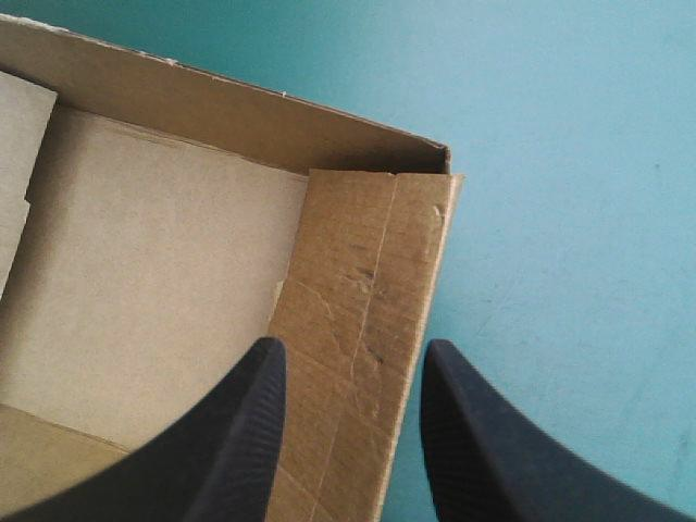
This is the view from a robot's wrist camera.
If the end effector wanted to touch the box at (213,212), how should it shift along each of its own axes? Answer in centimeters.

7.6 cm left; 2.0 cm down; 18.1 cm forward

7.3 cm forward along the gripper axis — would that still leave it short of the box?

yes

